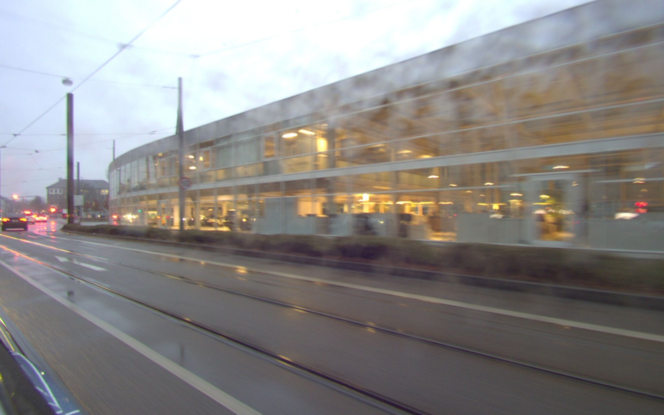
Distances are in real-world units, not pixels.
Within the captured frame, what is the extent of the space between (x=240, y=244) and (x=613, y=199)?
38.9 feet

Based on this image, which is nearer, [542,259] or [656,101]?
[542,259]

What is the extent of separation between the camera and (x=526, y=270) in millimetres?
7043

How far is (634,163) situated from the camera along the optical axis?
2535cm

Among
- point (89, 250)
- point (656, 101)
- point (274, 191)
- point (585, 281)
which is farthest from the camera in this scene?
point (274, 191)

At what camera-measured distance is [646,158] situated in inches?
974

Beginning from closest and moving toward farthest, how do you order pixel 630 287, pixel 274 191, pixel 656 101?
pixel 630 287
pixel 656 101
pixel 274 191

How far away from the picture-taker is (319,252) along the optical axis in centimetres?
1035

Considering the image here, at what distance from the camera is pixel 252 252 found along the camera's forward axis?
1228cm

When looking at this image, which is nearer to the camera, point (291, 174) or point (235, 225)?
point (291, 174)

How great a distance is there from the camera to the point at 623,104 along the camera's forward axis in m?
9.68

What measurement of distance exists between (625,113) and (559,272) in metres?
17.7

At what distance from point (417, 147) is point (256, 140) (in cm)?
1168

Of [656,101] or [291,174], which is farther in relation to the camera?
[291,174]

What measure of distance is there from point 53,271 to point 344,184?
12.7m

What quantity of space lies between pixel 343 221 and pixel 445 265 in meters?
8.37

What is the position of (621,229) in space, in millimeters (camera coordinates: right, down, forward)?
(8339, 614, 10387)

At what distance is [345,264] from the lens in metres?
9.31

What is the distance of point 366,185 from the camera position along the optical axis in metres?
20.1

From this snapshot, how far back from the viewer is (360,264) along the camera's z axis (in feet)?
30.2

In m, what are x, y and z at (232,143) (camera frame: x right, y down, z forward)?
(-6.18, -3.84, 21.73)

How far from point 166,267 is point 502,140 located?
2401 centimetres

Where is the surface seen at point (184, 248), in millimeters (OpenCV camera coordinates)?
(-6217, 1683, 14718)
